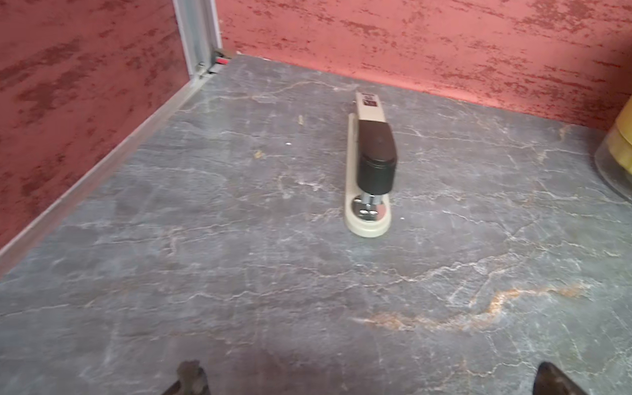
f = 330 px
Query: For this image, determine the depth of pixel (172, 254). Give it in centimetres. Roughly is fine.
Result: 24 centimetres.
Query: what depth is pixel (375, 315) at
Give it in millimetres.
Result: 210 millimetres.
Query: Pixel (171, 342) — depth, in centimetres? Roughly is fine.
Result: 20 centimetres.
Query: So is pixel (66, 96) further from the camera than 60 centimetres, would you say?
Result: No.
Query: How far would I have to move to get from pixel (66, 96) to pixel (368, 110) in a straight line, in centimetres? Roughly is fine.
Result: 26 centimetres.
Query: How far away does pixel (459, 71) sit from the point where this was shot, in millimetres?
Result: 411 millimetres.
